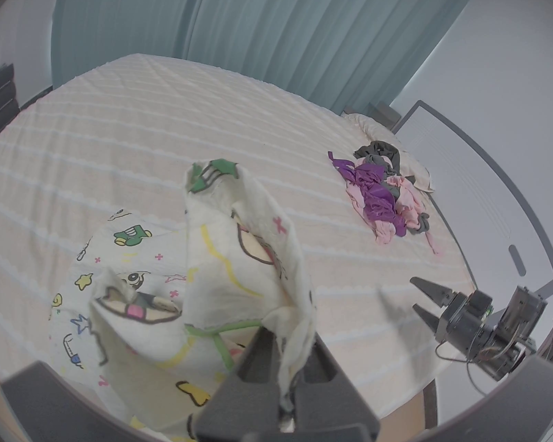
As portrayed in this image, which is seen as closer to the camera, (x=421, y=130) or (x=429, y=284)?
(x=429, y=284)

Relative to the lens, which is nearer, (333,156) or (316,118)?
(333,156)

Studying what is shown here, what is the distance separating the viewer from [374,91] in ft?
4.06

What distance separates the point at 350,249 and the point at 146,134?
522mm

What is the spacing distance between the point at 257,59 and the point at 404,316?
1592mm

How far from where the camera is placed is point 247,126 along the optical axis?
497mm

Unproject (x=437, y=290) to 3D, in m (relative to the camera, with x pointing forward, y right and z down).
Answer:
(0.186, 0.229, 0.099)

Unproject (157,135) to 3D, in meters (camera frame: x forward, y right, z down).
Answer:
(0.339, -0.271, -0.192)

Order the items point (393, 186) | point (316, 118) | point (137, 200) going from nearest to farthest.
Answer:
1. point (137, 200)
2. point (393, 186)
3. point (316, 118)

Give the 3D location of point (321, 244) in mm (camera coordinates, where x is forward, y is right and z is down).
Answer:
(336, 86, 45)

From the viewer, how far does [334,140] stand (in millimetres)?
707

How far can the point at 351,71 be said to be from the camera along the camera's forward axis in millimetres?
1060

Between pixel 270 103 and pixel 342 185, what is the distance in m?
0.50

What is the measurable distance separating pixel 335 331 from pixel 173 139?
494 millimetres

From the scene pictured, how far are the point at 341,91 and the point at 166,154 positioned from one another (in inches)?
60.72

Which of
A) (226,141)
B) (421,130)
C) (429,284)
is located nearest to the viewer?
(429,284)

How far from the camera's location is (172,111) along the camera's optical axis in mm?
414

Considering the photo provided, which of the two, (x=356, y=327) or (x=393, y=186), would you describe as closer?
(x=356, y=327)

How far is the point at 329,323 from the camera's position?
0.25 metres

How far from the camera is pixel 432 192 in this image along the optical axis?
2.814 ft

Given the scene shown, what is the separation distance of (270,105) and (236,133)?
1.171 feet

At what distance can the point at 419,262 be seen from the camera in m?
0.45

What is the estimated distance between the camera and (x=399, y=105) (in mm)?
1175
